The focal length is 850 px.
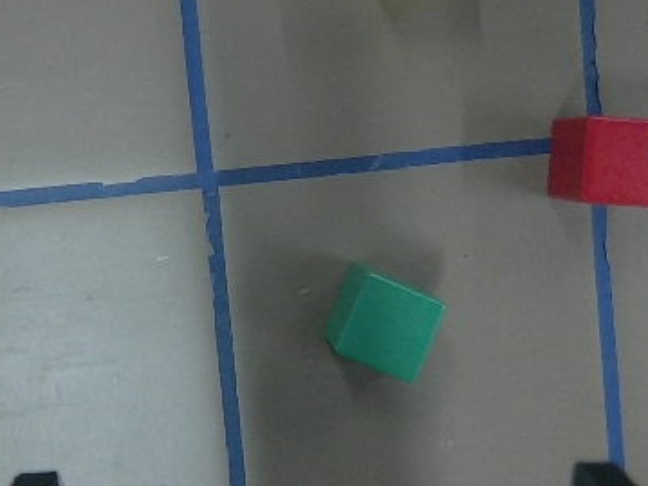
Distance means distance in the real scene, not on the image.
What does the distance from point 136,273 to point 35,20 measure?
0.160m

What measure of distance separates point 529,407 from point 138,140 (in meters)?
0.293

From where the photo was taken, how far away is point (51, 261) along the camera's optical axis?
49.3cm

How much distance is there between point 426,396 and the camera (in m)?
0.537

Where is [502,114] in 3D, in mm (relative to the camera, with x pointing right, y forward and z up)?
(108, 520, 78)

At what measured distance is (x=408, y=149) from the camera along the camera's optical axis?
515mm

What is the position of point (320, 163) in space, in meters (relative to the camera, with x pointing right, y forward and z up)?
(-0.002, 0.508, 0.048)

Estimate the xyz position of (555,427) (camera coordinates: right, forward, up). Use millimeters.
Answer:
(144, 552, -115)

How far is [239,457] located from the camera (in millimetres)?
526

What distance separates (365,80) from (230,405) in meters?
0.214

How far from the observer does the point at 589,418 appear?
1.819ft

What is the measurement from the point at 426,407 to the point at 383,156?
15.8 cm

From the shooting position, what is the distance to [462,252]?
52.8cm

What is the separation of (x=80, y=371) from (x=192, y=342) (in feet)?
0.227

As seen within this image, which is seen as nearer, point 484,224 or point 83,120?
point 83,120

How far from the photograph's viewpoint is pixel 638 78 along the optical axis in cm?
52.9

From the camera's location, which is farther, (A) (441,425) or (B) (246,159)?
(A) (441,425)

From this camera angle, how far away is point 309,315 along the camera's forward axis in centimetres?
52.0

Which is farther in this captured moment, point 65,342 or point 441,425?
point 441,425

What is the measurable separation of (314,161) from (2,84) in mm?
190

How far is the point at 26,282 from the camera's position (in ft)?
1.616
